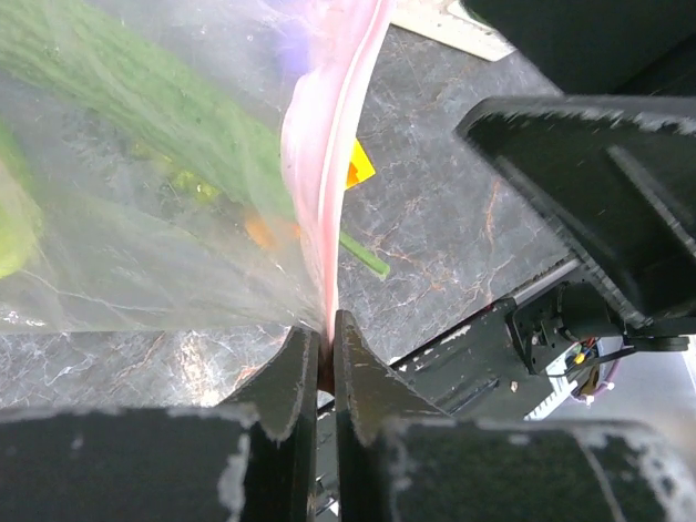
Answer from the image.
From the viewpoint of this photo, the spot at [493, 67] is 56.9cm away.
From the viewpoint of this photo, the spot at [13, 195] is 27.2cm away.
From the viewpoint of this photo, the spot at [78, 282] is 28.1cm away.
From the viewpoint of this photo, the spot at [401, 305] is 42.1cm away.
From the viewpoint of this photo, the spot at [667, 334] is 43.2cm away.
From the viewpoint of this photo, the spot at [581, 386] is 54.9cm away.
